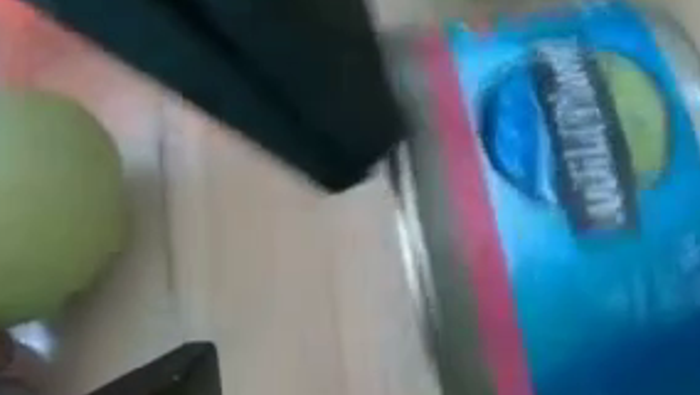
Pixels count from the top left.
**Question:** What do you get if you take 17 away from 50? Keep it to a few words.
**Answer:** 33

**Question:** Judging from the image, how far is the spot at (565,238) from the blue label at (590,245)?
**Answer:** Roughly 0.003m.

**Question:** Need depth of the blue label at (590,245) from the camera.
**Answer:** Roughly 0.098m.

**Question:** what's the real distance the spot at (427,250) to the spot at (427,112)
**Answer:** Roughly 0.019m.

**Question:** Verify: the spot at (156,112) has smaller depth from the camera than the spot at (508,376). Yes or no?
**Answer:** No.

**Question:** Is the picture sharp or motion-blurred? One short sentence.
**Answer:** The picture is blurred.

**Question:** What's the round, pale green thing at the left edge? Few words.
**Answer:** A green ball or round fruit

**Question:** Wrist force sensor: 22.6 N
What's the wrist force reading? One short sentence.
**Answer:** The wrist force sensor reads 22.6 N.

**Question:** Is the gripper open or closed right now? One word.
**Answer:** Open

